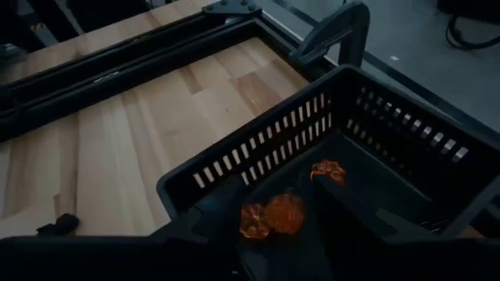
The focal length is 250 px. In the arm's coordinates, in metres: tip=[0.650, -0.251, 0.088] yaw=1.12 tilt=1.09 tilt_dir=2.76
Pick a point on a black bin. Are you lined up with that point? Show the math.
Black bin: pixel (406, 148)
Going straight down, the gripper lands at: (284, 241)
Offset right in the image: about 0.086 m
Offset up in the image: about 0.048 m
Image right, in the arm's axes = (cos(yaw), sin(yaw)) = (cos(1.12), sin(1.12)) = (0.436, 0.900)
Image up, in the arm's axes = (-sin(yaw), cos(yaw)) = (-0.900, 0.436)
Move = offset right * image right + offset up * image up = 0.086 * (0.436, 0.900) + 0.048 * (-0.900, 0.436) = (-0.006, 0.098) m
Target = tip + move = (0.650, -0.251) + (-0.006, 0.098) = (0.644, -0.153) m
Length of the move = sqrt((-0.006)^2 + 0.098^2) = 0.098 m
Lined up (within 0.02 m)? 0.098 >= 0.02, so no
